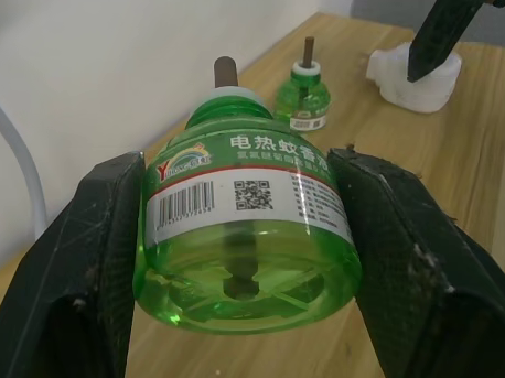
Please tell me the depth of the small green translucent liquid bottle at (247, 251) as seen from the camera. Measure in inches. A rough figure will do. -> About 3 inches from the camera.
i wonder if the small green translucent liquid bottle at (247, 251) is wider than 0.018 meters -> Yes
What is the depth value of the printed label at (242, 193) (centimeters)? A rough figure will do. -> Maybe 7 centimeters.
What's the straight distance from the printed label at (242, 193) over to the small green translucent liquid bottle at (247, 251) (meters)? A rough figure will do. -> ~0.01 meters
